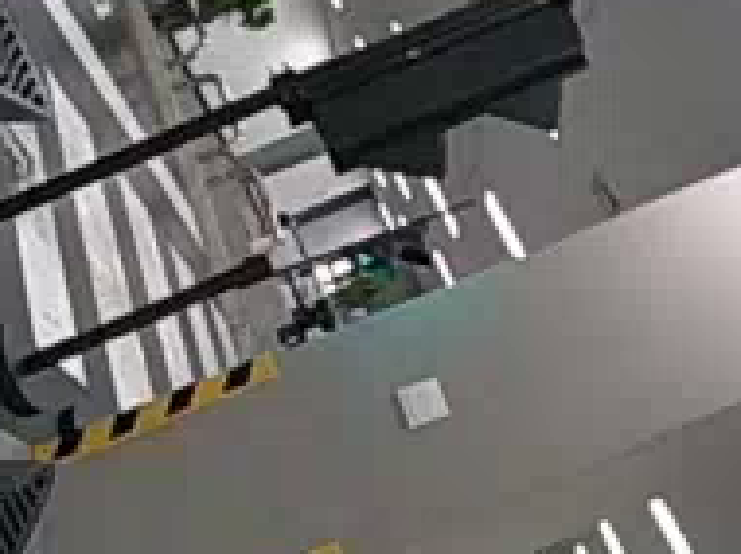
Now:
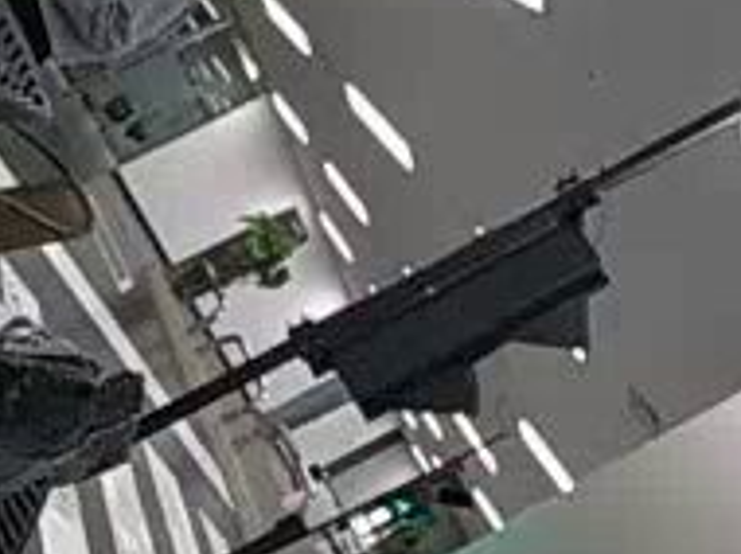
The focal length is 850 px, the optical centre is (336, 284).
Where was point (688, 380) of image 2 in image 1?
[651, 169]
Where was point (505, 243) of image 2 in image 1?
[492, 14]
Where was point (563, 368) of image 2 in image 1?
[532, 145]
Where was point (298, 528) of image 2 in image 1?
[263, 268]
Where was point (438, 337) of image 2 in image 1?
[415, 101]
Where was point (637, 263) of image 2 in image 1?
[625, 47]
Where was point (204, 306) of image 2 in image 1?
[184, 41]
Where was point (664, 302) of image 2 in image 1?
[644, 90]
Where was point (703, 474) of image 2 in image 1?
[642, 256]
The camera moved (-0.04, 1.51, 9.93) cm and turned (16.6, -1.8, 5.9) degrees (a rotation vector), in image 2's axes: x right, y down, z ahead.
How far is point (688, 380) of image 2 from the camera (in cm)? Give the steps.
In image 1: (651, 169)
Lens distortion: small
With the camera's turn undone = (651, 169) rotated by (-16.6, 1.8, -5.9) degrees = (680, 383)
Parallax in x = 680 - 688 = -8 px, too small to triangulate
Depth ≈ 399.0 cm
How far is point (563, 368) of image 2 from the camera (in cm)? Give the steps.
In image 1: (532, 145)
Lens distortion: small
With the camera's turn undone = (532, 145) rotated by (-16.6, 1.8, -5.9) degrees = (556, 372)
Parallax in x = 556 - 563 = -7 px, too small to triangulate
Depth ≈ 564.1 cm
